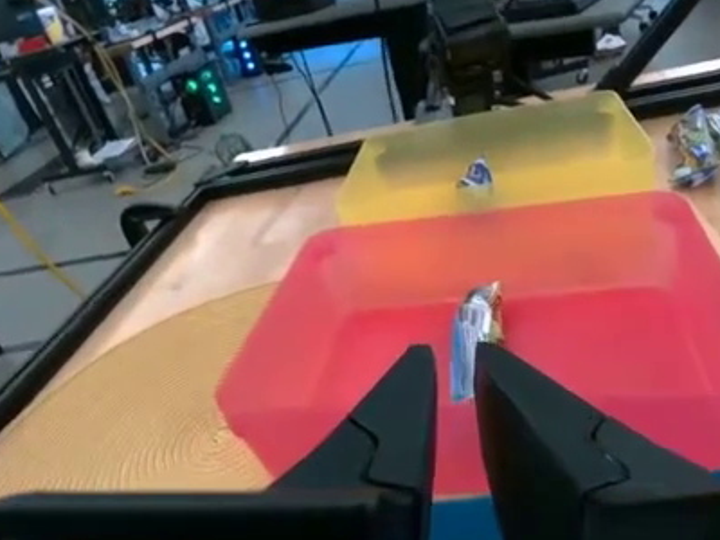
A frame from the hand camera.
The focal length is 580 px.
Report the depth value at the point at (292, 211). (in m) A rough figure will do.
Answer:
0.69 m
What's the range from the camera to the point at (553, 330) in m? A rough figure will do.
Answer:
0.38 m
Which object, the point at (663, 251) or the point at (526, 173), has more distance to the camera?
Answer:
the point at (526, 173)
Do you think the point at (225, 281) or the point at (479, 371) is closer to the camera?
Answer:
the point at (479, 371)
Guess how far the point at (710, 202) is from the lens. (in m) A rough figure will do.
Answer:
0.46 m
